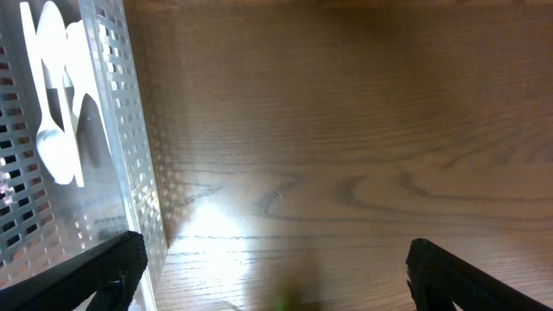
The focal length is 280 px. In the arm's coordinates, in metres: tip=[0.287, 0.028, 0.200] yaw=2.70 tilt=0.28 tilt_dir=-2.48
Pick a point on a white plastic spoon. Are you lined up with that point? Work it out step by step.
White plastic spoon: at (53, 142)
Spot straight below the gripper: (249, 151)
Offset right in the picture: about -0.187 m
Offset up in the picture: about 0.012 m
Picture right, in the arm's axes = (cos(yaw), sin(yaw)) = (cos(2.70), sin(2.70)) = (-0.904, 0.427)
Picture up, in the arm's axes = (-sin(yaw), cos(yaw)) = (-0.427, -0.904)
Move = offset right * picture right + offset up * picture up = -0.187 * (-0.904, 0.427) + 0.012 * (-0.427, -0.904) = (0.164, -0.091) m
New position = tip + move = (0.287, 0.028) + (0.164, -0.091) = (0.451, -0.063) m
Distance to move = sqrt(0.164^2 + (-0.091)^2) = 0.188 m
Lined up (within 0.02 m)? 0.188 >= 0.02, so no
